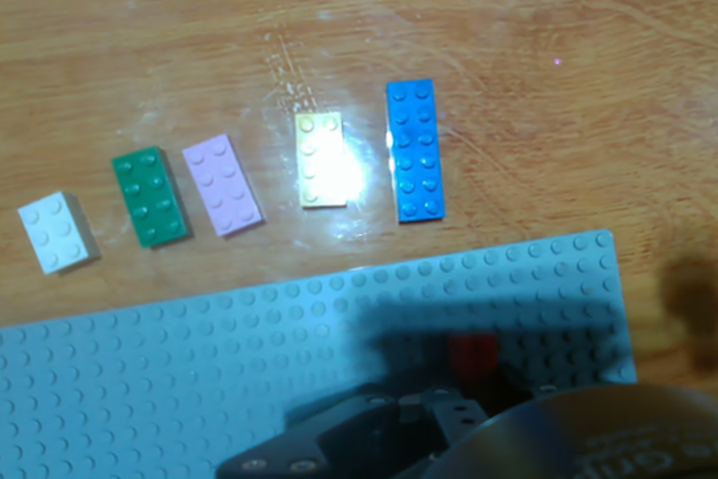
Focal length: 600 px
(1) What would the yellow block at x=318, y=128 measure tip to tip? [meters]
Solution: approximately 0.032 m
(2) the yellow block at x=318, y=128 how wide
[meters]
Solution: approximately 0.016 m
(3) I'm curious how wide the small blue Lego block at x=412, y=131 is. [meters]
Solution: approximately 0.016 m
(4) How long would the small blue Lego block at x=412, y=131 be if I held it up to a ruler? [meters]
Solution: approximately 0.048 m
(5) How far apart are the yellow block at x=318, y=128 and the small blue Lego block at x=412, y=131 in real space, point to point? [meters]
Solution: approximately 0.033 m
